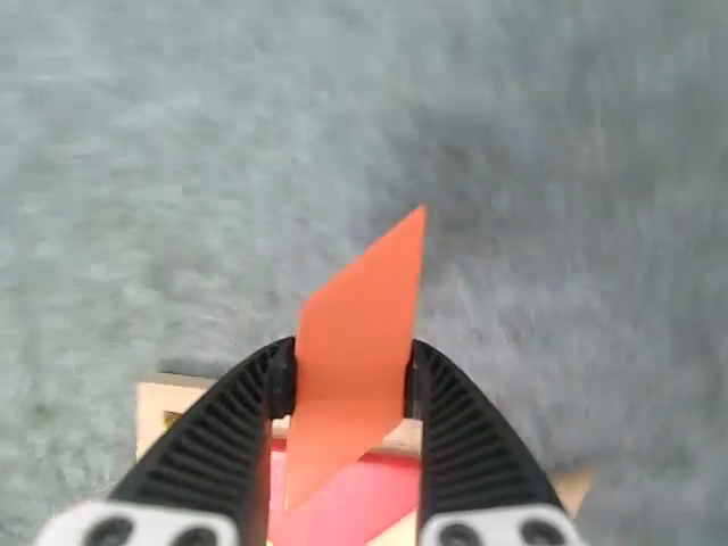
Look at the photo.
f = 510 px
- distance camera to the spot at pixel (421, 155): 16.1 centimetres.
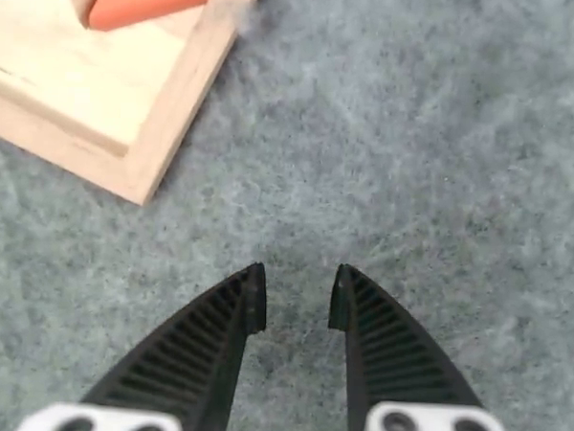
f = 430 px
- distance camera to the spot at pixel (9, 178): 12.6 centimetres.
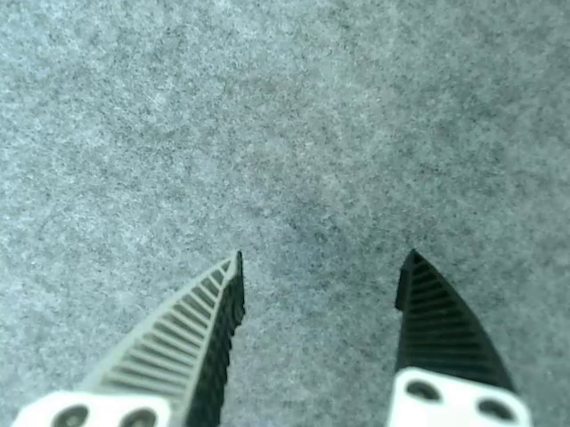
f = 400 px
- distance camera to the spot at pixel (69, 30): 15.6 centimetres.
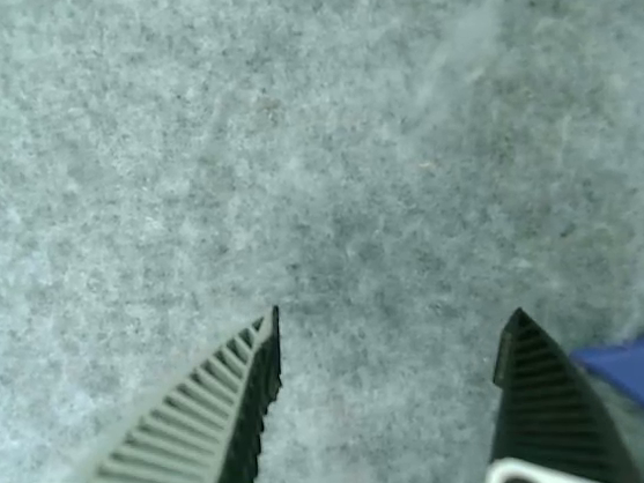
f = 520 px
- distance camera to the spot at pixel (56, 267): 14.1 centimetres.
